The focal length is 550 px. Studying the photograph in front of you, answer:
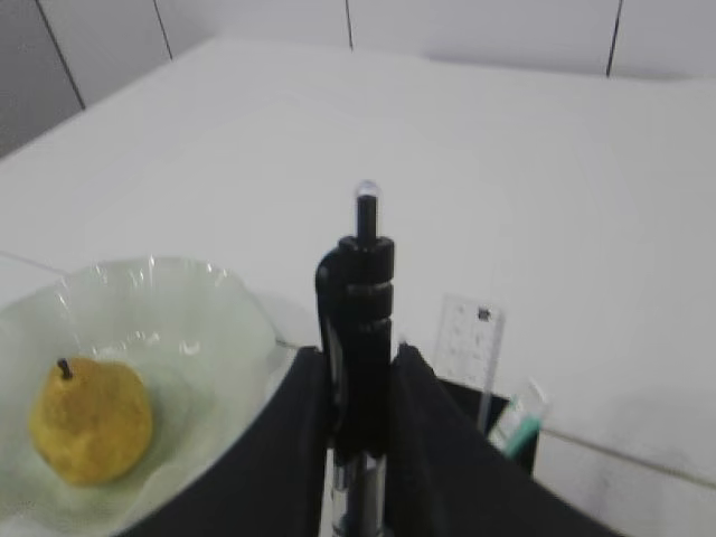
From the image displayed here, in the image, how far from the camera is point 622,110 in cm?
68.3

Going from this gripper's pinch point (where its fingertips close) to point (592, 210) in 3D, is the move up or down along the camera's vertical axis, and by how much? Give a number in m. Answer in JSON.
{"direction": "up", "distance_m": 0.061}

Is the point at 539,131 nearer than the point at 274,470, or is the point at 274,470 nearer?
the point at 274,470

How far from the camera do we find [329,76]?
84.9 centimetres

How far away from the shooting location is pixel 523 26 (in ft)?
2.611

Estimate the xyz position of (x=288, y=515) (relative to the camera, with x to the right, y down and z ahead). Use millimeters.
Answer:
(-8, 30, 62)

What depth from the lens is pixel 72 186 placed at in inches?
25.80

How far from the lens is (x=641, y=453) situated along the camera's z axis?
1.106ft

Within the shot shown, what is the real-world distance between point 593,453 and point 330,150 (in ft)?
1.473

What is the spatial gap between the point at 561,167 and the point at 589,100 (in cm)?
17.3

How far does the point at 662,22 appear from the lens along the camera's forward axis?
2.374 ft

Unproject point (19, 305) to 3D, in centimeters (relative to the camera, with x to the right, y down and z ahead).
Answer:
(-25.0, 4.3, 40.6)

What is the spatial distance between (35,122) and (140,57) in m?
0.308

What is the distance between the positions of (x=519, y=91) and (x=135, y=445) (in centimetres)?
63.7

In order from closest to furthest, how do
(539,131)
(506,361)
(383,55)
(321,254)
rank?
(506,361) → (321,254) → (539,131) → (383,55)

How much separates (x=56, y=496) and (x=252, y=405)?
12.7 cm

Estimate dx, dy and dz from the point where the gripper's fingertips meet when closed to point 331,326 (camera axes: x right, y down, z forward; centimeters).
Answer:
(-0.5, -1.0, -1.1)

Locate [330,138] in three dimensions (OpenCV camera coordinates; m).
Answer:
(-0.038, -0.138, 0.693)

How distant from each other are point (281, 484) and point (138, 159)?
27.34 inches

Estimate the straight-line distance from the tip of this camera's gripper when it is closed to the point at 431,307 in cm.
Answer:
33.5

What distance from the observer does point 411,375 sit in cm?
10.0

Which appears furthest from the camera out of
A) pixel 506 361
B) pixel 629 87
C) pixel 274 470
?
pixel 629 87

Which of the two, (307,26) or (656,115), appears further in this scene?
(307,26)

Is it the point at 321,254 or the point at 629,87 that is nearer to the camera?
the point at 321,254

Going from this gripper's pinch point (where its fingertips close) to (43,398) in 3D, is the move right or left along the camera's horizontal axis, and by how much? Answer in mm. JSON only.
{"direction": "left", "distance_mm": 179}

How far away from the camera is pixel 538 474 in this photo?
0.332 metres

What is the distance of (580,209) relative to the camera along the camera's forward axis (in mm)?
534
